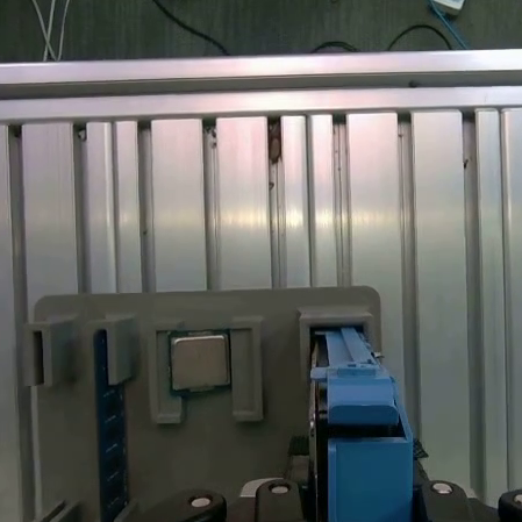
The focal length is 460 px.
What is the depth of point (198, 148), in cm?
28.3
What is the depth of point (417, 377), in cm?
28.5
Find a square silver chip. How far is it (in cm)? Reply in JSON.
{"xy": [199, 358], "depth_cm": 26.6}
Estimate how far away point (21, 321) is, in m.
0.28
